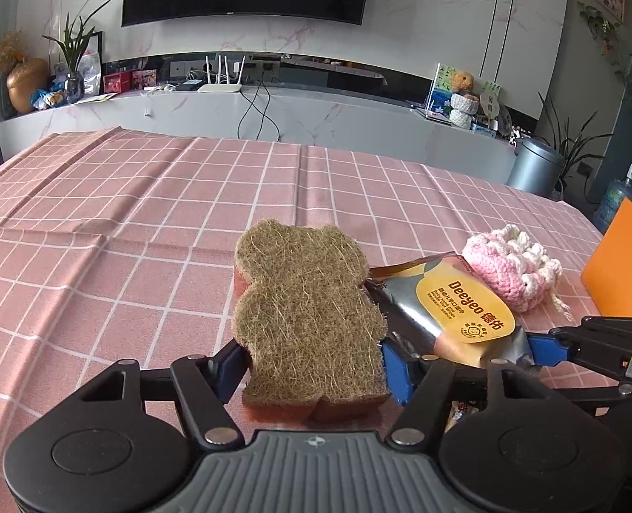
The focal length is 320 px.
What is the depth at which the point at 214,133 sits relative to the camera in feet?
4.403

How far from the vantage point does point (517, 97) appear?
1388 millimetres

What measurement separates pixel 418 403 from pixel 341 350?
60 mm

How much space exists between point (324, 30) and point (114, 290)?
61.68 inches

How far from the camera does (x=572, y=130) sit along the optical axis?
144.6 centimetres

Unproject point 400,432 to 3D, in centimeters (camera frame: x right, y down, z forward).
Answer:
(1.8, 3.8, 5.9)

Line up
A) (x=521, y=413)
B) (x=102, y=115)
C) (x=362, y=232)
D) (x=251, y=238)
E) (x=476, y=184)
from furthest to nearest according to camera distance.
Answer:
1. (x=102, y=115)
2. (x=476, y=184)
3. (x=362, y=232)
4. (x=251, y=238)
5. (x=521, y=413)

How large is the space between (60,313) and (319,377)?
18.1cm

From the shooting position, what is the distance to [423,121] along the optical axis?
131.1cm

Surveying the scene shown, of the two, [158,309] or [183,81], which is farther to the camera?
[183,81]

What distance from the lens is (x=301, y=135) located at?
136.7 cm

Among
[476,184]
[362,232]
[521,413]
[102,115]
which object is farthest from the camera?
[102,115]

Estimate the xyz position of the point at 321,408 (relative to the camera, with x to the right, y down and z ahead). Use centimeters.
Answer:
(0.2, 6.2, 11.9)

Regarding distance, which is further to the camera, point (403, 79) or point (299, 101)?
point (403, 79)

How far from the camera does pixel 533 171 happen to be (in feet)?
3.984

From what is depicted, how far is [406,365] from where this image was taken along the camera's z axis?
0.102 metres

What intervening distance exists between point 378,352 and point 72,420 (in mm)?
116

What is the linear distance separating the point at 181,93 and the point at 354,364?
1482 mm

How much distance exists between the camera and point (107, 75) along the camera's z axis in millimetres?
1292

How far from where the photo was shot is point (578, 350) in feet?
0.425

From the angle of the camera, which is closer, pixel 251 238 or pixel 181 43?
pixel 251 238

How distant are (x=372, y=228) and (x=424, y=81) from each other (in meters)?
1.525

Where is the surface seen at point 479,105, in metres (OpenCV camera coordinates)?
(0.854, -0.800, 1.372)
